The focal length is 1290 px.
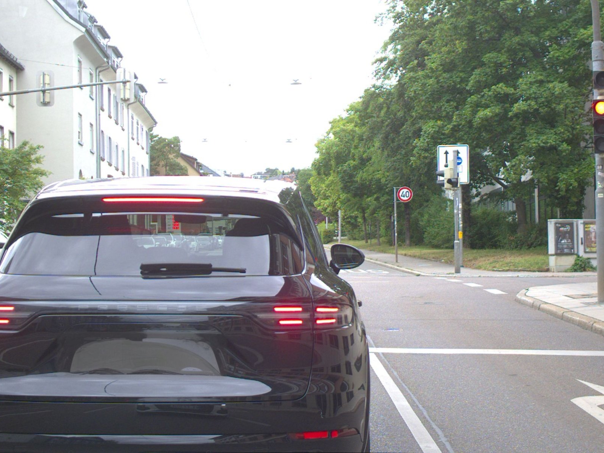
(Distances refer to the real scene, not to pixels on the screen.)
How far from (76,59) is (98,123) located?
17.7 feet

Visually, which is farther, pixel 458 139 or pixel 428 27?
pixel 428 27

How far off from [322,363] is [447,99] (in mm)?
40018

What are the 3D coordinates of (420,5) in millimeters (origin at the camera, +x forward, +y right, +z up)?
(46549, 4275, 7896)

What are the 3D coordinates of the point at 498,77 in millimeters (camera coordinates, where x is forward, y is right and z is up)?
(42077, 6377, 4811)

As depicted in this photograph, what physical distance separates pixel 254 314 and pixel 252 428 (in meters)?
0.46

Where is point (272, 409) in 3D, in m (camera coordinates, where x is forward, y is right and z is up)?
(5.32, -0.12, -0.75)

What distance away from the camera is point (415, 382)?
1150 centimetres

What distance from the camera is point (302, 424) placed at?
541 cm

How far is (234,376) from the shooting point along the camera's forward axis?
532cm

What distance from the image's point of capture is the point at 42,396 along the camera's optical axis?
17.6 feet

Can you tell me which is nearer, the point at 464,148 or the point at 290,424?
the point at 290,424

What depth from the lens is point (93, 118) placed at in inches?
2814

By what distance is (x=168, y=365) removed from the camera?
17.7ft

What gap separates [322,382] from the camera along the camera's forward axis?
5.38 metres

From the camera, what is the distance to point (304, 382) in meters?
5.33

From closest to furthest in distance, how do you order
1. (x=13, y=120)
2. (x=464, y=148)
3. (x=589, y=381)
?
1. (x=589, y=381)
2. (x=464, y=148)
3. (x=13, y=120)

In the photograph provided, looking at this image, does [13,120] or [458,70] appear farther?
[13,120]

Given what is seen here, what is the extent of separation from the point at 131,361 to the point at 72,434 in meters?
0.38

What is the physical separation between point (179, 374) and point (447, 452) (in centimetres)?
330

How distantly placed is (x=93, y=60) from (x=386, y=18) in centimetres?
2307

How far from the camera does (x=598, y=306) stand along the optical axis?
62.6 feet

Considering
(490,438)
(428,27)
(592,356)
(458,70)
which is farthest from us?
(428,27)
